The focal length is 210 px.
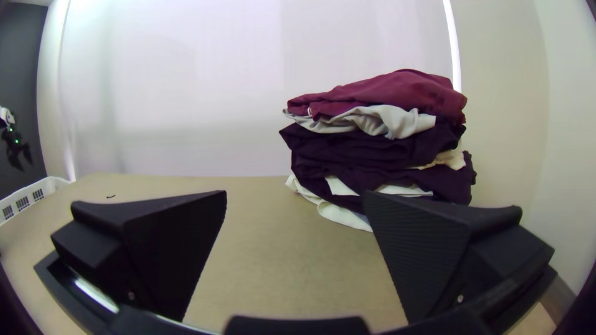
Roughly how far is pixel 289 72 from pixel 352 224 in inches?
18.13

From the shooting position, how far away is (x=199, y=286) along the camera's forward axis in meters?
0.196

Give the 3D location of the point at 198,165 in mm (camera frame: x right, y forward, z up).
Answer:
(-341, 674, -81)

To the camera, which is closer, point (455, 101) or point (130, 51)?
point (455, 101)

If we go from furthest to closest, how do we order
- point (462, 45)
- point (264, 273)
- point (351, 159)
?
point (462, 45), point (351, 159), point (264, 273)

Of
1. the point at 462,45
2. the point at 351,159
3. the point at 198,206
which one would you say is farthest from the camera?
the point at 462,45

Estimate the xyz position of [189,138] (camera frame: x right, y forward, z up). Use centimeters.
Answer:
(-37.1, 65.6, 1.4)

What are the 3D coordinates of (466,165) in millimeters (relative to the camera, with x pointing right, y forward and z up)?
(242, 236, -33)

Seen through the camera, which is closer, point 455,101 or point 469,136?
point 455,101

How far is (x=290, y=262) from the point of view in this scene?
25.0 cm

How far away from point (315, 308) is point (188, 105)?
2.193 ft

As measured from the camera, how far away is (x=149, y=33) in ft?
1.869

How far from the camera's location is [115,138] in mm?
671

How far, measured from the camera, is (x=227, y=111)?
2.090ft

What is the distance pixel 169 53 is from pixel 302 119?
1.851 ft

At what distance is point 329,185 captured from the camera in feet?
1.171

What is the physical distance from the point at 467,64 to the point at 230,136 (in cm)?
86.3

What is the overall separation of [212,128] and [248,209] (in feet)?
1.173

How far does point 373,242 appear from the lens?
0.893 ft

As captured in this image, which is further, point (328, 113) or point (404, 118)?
point (328, 113)

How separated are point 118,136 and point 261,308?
90.0 centimetres

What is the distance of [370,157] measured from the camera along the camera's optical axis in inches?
11.64

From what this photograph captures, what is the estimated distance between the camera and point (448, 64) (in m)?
0.578
